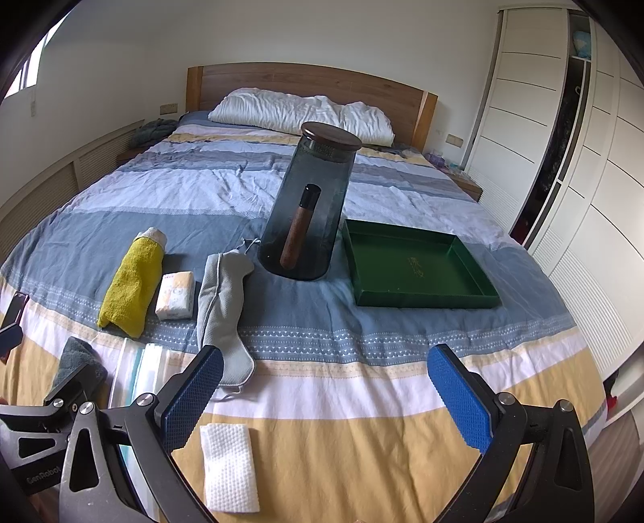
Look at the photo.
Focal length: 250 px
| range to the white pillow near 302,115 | 46.9 inches |
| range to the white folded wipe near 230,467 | 7.9 inches |
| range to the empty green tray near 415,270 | 21.6 inches |
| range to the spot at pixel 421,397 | 12.6 inches |
